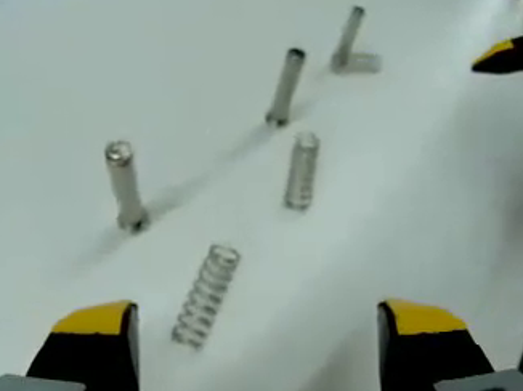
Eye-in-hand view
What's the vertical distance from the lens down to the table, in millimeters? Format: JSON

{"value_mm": 163}

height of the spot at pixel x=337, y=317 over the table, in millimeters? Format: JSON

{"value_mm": 0}

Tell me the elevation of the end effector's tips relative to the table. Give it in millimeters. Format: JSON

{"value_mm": 40}

